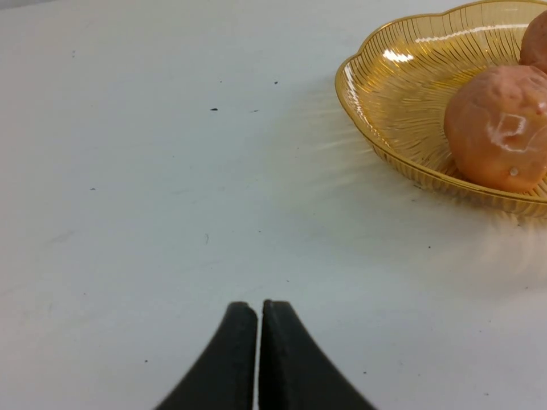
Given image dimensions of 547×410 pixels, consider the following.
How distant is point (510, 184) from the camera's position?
0.944ft

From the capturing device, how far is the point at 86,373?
0.241 meters

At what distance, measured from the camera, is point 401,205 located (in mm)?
314

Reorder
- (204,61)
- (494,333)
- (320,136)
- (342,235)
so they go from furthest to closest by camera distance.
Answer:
(204,61) → (320,136) → (342,235) → (494,333)

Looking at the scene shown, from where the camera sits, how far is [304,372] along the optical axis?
8.4cm

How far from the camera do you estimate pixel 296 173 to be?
34.8 cm

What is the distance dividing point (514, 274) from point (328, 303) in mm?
96

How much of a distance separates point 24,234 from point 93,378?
0.125m

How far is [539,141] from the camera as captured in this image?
273mm

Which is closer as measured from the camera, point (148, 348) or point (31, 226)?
point (148, 348)

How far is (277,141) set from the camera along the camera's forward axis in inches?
14.87

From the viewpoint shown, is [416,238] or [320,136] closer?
[416,238]

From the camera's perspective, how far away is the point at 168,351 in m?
0.248

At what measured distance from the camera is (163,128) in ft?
1.315

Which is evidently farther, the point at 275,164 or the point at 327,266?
the point at 275,164

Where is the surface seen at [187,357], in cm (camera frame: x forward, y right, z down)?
(24.4, -4.1, 7.3)

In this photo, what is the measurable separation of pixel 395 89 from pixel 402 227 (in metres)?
0.138

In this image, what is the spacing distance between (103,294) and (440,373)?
6.88 inches

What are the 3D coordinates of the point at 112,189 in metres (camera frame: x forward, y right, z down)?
(0.347, -0.110, -0.011)

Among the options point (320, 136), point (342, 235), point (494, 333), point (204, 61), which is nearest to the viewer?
point (494, 333)

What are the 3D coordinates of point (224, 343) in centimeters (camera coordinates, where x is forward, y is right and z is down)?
(9.3, -0.9, 2.5)

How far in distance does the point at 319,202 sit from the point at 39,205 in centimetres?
18.6

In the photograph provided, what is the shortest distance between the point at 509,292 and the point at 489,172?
0.218ft
